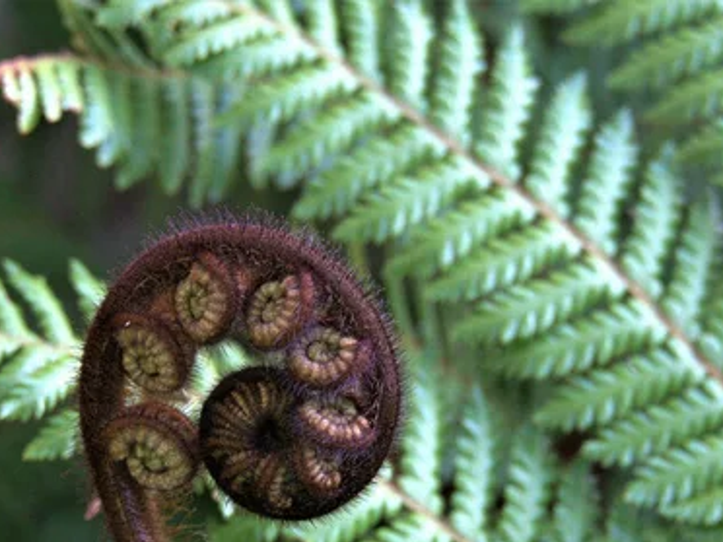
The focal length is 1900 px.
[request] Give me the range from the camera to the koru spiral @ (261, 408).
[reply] It's about 13.8 inches away.
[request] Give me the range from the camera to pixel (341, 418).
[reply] It's about 13.8 inches away.
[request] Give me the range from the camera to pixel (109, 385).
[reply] It's about 14.3 inches away.
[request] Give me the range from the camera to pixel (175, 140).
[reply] It's about 20.7 inches away.
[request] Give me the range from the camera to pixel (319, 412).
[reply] It's about 13.8 inches away.
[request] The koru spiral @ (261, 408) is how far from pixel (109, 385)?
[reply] Approximately 1.2 inches.
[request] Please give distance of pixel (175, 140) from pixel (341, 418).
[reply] Roughly 7.6 inches in a straight line.
